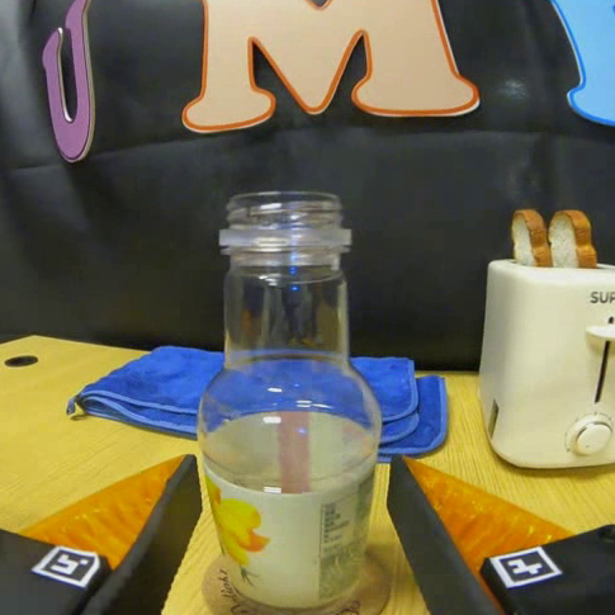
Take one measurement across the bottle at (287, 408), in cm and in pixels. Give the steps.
Actual span ≈ 5.4 cm
Endpoints: (200, 410), (376, 406)
Span in pixels = √((376 - 200)² + (410 - 406)²) = 176 px
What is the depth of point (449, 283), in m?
0.450
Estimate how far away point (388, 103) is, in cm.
41.7
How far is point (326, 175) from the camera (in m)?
0.458
